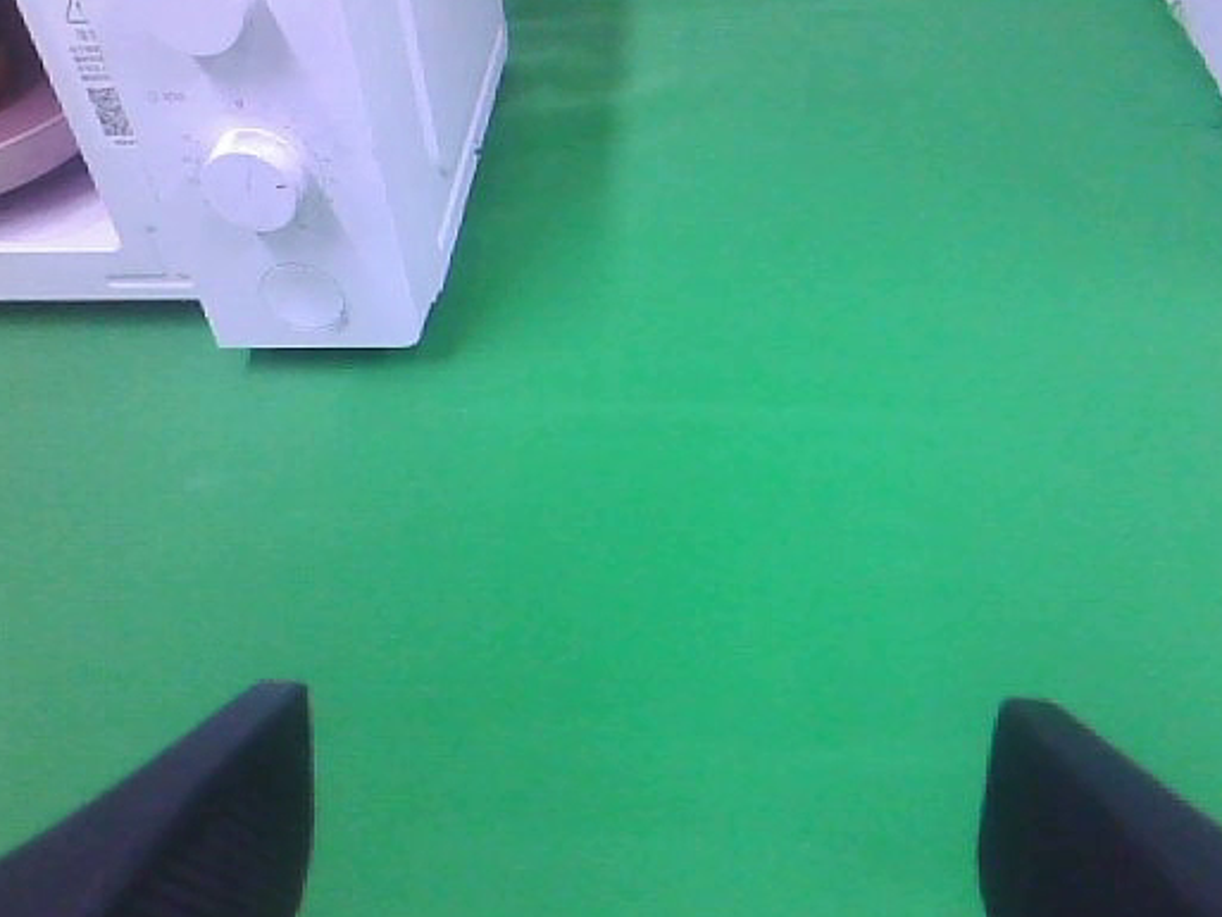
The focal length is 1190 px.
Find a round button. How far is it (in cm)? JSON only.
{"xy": [253, 172], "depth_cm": 45.7}
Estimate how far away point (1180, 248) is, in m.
0.582
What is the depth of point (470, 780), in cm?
39.8
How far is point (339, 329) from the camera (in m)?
0.532
